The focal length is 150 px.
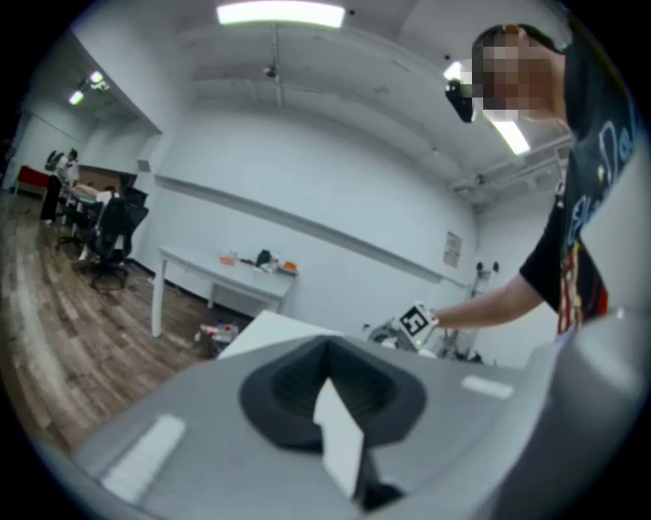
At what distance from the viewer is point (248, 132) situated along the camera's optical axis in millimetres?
1641

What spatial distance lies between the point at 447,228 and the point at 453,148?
4.226 ft

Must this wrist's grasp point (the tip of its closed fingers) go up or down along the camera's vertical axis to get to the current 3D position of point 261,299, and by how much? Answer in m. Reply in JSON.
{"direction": "down", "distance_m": 0.186}

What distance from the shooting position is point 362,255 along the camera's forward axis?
200.6 centimetres

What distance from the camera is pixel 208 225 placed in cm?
170.1

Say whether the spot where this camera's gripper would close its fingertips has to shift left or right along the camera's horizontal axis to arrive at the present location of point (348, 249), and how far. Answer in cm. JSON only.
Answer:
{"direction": "right", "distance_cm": 28.1}

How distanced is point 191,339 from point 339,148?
2.776 m

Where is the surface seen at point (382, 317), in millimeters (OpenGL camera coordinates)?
(828, -837, -2089)

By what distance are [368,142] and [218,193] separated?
2.237 metres

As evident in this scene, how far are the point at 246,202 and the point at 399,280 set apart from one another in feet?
7.683

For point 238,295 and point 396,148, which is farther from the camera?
point 396,148

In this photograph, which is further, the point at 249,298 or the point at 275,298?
the point at 249,298

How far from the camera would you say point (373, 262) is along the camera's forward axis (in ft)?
6.667

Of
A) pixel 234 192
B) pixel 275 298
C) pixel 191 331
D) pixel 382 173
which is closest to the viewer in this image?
pixel 275 298

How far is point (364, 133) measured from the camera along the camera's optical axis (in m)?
1.893

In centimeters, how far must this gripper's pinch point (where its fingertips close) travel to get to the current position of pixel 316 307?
192.6

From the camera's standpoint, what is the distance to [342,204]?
1885 mm

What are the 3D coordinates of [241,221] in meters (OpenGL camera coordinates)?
(-1.067, 0.486, -1.769)

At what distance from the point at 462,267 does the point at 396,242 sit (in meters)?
1.556

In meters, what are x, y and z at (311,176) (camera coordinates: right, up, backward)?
(-0.183, 1.077, -1.813)

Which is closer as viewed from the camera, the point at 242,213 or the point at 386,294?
the point at 242,213

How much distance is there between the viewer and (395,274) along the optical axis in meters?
2.088

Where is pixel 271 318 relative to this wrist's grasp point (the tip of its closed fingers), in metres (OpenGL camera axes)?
(-0.211, -0.162, -0.419)

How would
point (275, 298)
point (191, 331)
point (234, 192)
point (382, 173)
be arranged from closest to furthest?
point (275, 298) < point (191, 331) < point (234, 192) < point (382, 173)

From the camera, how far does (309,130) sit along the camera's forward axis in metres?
1.771

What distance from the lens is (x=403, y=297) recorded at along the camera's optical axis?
212.3 centimetres

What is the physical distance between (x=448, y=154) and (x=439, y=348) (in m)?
3.189
